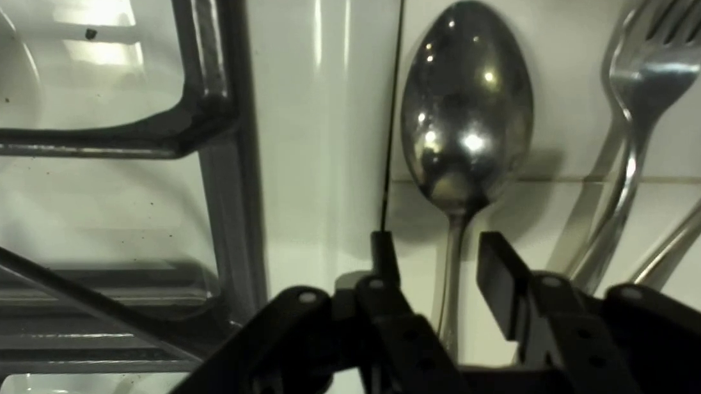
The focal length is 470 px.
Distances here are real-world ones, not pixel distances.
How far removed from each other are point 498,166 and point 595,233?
66mm

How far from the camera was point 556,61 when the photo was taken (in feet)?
0.471

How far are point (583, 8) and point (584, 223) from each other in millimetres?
81

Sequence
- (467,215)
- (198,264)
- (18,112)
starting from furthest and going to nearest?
(198,264) > (18,112) > (467,215)

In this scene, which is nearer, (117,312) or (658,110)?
(658,110)

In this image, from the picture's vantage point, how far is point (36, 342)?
0.204 metres

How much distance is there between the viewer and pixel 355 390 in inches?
9.44

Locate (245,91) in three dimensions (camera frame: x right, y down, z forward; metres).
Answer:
(-0.033, -0.033, 0.147)

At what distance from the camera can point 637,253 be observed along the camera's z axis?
18.8cm

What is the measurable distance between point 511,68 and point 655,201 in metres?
0.086

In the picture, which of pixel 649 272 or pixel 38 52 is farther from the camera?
pixel 649 272

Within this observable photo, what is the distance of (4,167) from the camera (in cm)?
19.4

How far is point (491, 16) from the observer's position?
0.134 meters

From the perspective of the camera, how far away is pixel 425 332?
0.097 metres

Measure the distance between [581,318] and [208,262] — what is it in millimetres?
171

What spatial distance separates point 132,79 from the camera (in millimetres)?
172

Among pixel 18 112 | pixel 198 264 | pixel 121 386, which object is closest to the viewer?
pixel 18 112

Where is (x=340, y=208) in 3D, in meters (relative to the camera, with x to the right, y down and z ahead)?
(-0.004, 0.004, 0.175)

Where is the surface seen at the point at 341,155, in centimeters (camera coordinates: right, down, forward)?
(-0.3, -1.4, 16.2)

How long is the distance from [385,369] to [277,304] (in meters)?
0.034

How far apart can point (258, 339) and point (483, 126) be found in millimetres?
87

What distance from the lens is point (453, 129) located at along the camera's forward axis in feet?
0.459

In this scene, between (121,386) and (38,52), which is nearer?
(38,52)
